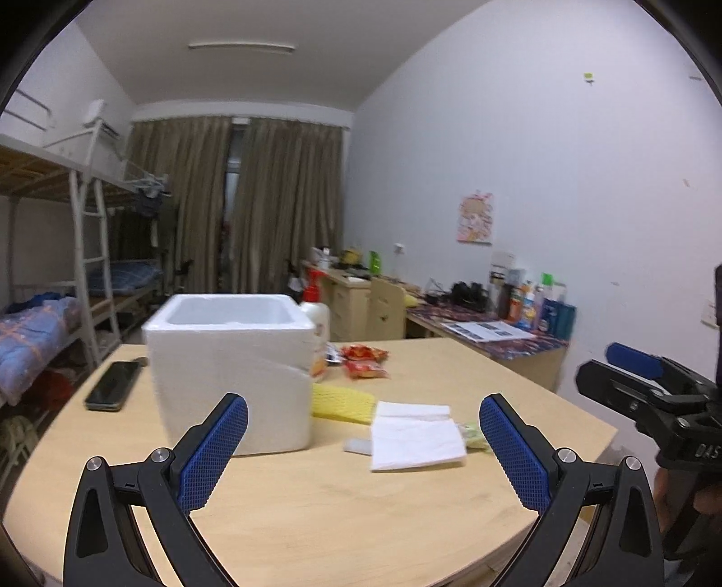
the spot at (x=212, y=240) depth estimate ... 10 feet
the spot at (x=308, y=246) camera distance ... 12 feet
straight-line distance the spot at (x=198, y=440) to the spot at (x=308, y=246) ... 12 feet
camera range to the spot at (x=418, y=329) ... 4 feet
